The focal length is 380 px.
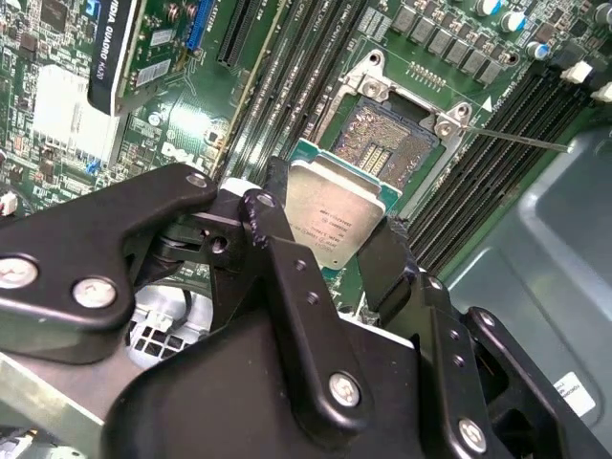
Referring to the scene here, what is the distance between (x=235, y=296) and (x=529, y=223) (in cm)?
19.0

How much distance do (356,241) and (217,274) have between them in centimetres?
6.9

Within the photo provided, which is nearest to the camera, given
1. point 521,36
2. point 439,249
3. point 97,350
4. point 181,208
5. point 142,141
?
point 97,350

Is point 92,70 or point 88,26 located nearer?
point 92,70

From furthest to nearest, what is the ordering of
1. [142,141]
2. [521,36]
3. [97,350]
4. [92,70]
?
[142,141] → [521,36] → [92,70] → [97,350]

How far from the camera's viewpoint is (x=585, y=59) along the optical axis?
17.8 centimetres

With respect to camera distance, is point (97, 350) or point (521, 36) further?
point (521, 36)

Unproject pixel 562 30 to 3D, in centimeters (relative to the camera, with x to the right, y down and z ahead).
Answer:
(12.6, -9.7, 18.3)

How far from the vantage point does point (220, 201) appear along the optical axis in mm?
112

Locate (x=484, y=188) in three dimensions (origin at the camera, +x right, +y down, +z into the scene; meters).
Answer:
(0.106, -0.023, 0.222)

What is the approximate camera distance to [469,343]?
9.5 centimetres

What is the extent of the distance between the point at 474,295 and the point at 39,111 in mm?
274

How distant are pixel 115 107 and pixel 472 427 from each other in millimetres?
154

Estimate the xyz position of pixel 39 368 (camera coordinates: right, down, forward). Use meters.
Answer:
(-0.041, 0.022, 0.058)

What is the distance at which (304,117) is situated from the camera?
8.19 inches

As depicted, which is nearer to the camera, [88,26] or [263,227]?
[263,227]

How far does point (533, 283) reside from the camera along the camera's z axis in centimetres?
19.6

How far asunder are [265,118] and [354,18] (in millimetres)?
67

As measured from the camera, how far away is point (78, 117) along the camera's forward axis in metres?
0.206

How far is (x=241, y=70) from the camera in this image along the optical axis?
19.9 centimetres

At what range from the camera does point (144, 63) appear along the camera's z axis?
145mm

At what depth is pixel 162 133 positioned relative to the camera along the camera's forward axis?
218mm

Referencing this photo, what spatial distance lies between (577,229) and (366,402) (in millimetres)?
183
